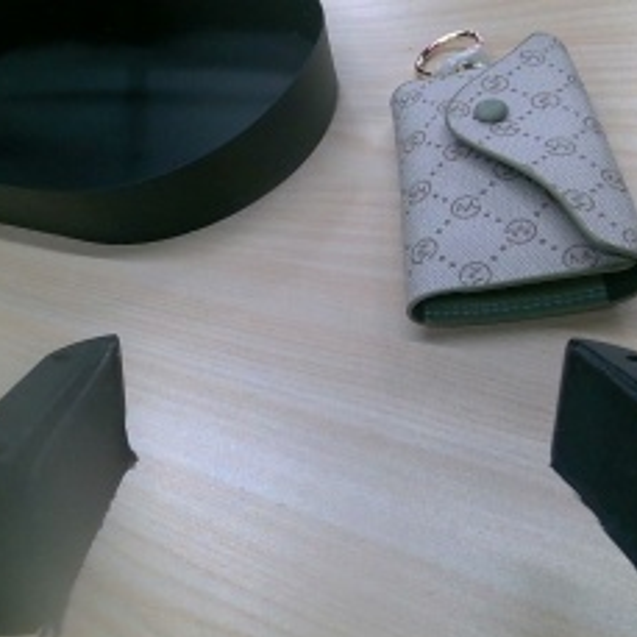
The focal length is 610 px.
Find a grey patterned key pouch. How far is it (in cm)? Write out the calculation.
Location: (527, 237)
Edges: (405, 232), (611, 155)
Apparent size = √((611 - 405)² + (232 - 155)²) = 220 px
Actual size ≈ 6.2 cm
Distance = focal length · actual size / apparent size = 610 · 6.2 / 220 = 17.2 cm
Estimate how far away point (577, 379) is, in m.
0.09
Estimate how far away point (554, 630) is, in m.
0.13
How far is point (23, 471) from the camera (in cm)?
6.5
